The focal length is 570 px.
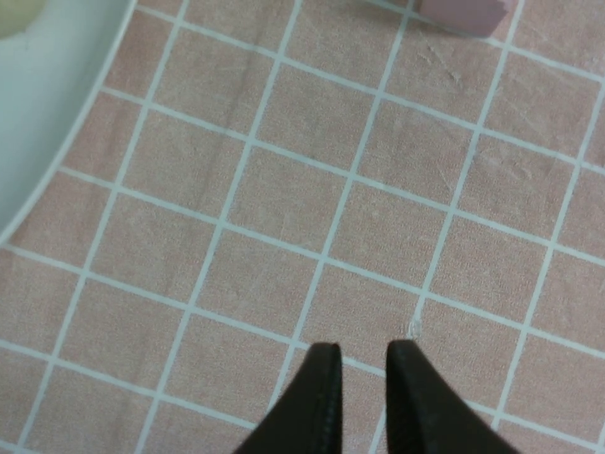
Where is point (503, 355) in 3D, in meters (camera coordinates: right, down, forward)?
(0.092, 0.059, 0.259)

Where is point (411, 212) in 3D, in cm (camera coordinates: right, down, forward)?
(5.1, -0.7, 26.3)

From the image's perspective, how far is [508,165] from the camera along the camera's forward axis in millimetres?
264

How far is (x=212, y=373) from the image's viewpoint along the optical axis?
10.14 inches

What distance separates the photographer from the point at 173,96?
0.265 metres

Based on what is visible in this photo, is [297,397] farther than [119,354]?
No

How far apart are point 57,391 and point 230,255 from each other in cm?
9.6

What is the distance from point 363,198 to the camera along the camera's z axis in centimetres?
26.3

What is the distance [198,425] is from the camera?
0.841 feet

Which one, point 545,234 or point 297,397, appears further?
point 545,234

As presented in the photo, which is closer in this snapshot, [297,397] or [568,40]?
[297,397]

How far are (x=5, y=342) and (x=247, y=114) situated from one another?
148 mm

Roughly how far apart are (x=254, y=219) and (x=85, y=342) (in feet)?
0.304

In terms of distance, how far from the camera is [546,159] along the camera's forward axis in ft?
0.868

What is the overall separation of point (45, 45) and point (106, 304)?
11.8 centimetres

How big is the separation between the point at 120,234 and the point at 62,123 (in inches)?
2.09

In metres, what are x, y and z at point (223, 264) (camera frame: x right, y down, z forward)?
(-0.036, 0.017, 0.261)

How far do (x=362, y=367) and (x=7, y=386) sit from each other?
15.7 cm

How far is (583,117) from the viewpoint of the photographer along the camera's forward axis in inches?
10.48

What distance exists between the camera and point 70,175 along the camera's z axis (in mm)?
263

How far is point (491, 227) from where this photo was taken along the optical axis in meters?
0.262
